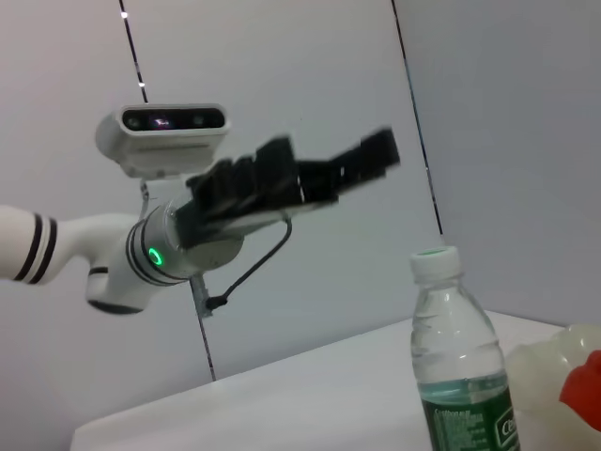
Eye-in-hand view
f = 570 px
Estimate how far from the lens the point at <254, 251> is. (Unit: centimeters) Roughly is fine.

about 85 cm

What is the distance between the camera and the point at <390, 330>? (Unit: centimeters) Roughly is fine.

about 86 cm

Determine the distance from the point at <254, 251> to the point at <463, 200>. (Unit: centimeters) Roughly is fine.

about 32 cm

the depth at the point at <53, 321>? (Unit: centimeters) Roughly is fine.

about 77 cm

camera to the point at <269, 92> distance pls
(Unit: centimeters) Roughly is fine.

about 85 cm

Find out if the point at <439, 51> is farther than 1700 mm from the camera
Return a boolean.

false

